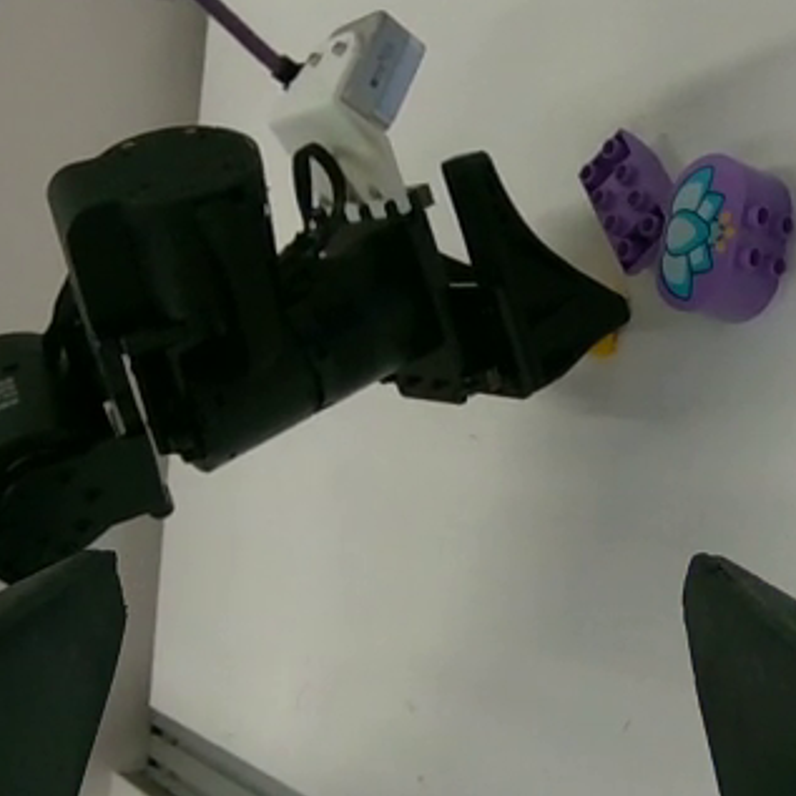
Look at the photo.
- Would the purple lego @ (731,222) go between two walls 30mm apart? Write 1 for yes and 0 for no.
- 0
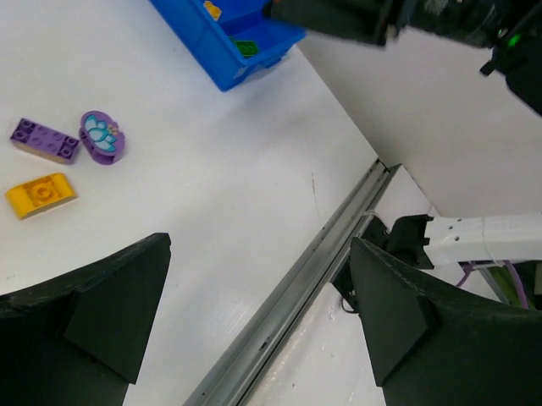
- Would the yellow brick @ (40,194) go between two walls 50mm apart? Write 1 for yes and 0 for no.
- 1
